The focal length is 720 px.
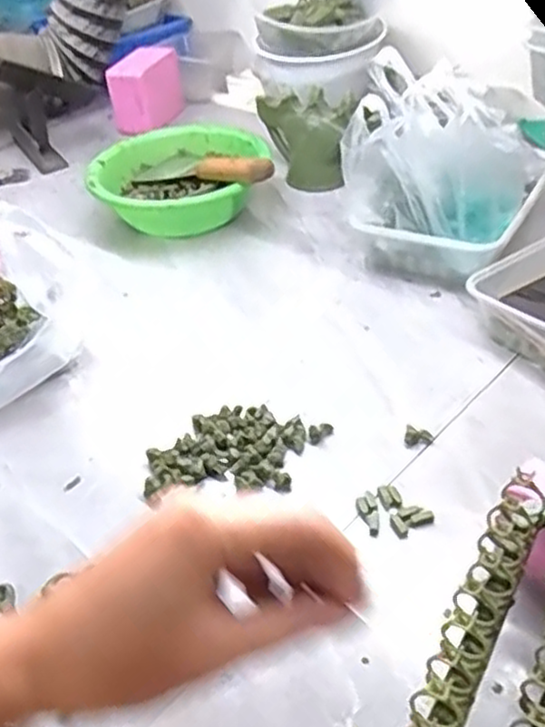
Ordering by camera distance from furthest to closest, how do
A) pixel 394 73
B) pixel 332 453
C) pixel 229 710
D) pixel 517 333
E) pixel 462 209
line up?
pixel 394 73, pixel 462 209, pixel 517 333, pixel 332 453, pixel 229 710

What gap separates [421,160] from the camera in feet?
2.144

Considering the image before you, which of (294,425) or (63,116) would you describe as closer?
(294,425)

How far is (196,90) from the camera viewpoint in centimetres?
113.5

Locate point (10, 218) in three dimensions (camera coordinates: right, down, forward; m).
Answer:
(-0.216, -0.120, 0.593)

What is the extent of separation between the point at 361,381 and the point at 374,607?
21.2cm

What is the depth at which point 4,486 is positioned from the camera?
0.534 meters

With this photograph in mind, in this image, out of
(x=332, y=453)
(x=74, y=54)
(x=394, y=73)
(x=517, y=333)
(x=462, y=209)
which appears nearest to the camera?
(x=332, y=453)

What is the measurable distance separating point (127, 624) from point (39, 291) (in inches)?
15.81

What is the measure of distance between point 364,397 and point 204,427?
0.431 ft

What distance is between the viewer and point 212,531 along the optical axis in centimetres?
26.0

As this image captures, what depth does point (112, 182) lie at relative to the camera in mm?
872

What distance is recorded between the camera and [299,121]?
853 millimetres

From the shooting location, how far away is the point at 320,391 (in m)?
0.589

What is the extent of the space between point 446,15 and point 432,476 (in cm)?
68.3

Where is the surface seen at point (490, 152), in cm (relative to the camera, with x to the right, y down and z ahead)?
(19.2, -18.7, 65.2)

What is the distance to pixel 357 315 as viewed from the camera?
67.1 centimetres

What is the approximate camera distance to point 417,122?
0.640 m

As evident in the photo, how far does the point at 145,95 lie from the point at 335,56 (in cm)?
29.3

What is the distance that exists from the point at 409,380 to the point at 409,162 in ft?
0.662

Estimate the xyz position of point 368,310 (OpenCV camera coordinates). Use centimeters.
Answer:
(8.9, -4.9, 67.6)

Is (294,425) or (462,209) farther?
(462,209)

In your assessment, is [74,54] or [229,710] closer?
[229,710]
